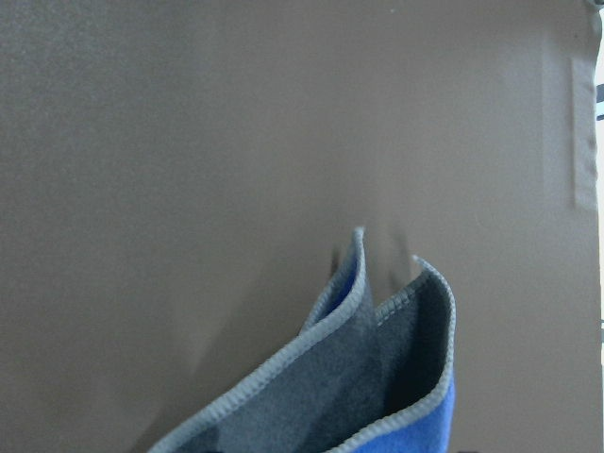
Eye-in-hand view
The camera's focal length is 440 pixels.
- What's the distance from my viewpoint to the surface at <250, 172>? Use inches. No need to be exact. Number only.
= 7
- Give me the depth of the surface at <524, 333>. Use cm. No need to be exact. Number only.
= 26
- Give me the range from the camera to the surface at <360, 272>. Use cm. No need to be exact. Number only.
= 19
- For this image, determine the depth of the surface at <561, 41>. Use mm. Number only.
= 298
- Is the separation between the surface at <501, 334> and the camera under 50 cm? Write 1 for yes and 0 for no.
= 1
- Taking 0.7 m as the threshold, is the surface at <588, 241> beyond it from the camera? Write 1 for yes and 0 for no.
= 0
